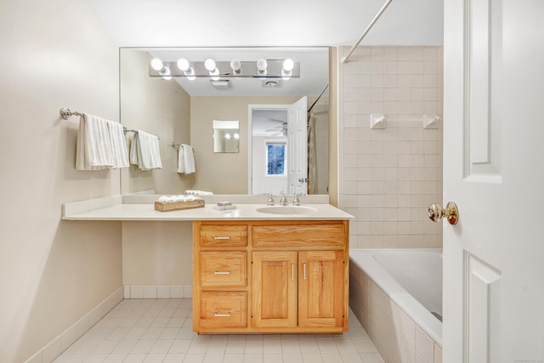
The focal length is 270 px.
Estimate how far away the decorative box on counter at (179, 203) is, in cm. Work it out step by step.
Endpoints: (154, 204), (204, 201)
Real size: about 37.2 cm
Size in pixels = sqrt((204 - 154)^2 + (204 - 201)^2) = 50 px
Distance from the camera = focal length * real size / size in pixels = 270 * 37.2 / 50 = 200.9 cm
